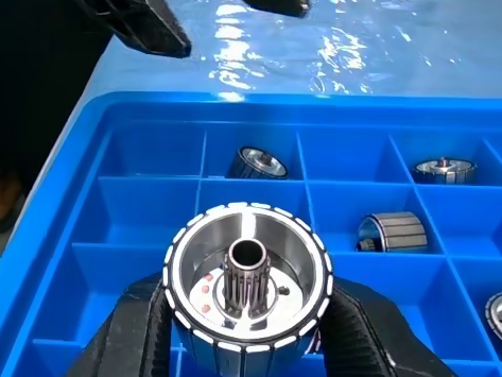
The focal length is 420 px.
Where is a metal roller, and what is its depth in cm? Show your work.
Pixel: (247, 288)
Edge pixels: (224, 206), (279, 371)
Size in the image = √((279 - 224)² + (371 - 206)²) = 174 px
Real size ≈ 3.6 cm
Depth = focal length · real size / size in the image = 420 · 3.6 / 174 = 8.7 cm
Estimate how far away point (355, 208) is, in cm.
21.3
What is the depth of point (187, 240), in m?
0.088
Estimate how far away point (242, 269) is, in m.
0.078
